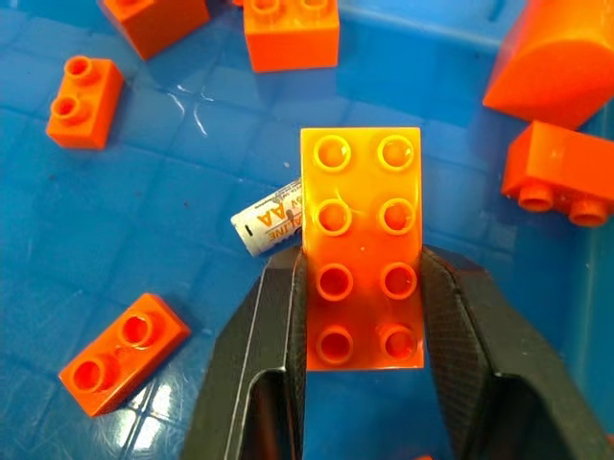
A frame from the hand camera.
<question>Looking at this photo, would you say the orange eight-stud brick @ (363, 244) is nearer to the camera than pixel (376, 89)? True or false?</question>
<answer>True</answer>
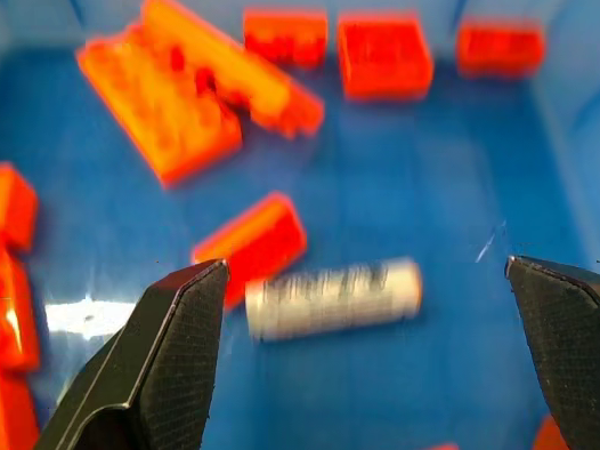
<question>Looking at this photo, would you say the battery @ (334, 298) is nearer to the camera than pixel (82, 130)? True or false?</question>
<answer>True</answer>
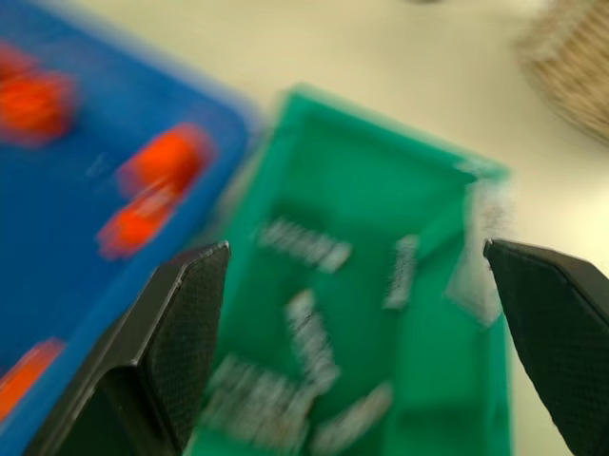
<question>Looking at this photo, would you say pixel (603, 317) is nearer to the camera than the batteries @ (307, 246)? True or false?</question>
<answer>True</answer>
